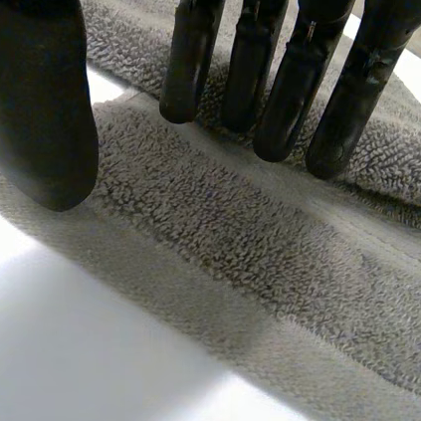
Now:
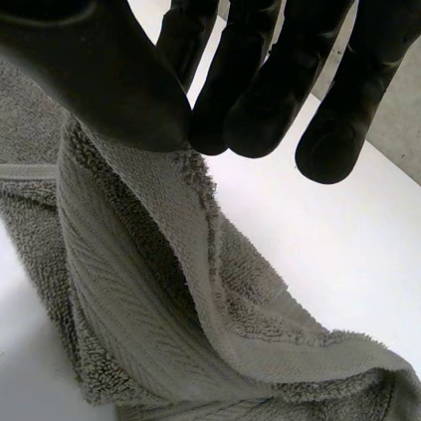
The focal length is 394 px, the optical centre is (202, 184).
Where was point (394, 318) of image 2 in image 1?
out of view
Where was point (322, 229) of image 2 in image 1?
out of view
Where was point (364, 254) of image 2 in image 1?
out of view
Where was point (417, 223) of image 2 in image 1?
out of view
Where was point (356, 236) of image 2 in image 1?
out of view
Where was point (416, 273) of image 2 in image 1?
out of view
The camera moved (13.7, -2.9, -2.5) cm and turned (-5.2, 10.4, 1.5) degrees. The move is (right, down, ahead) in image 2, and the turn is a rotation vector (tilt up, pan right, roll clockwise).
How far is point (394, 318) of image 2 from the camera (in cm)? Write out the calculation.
Same point in image 1: out of view, so can't triangulate
Depth ≈ 32.8 cm
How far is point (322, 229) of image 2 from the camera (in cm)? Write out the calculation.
Same point in image 1: out of view, so can't triangulate
Depth ≈ 36.9 cm
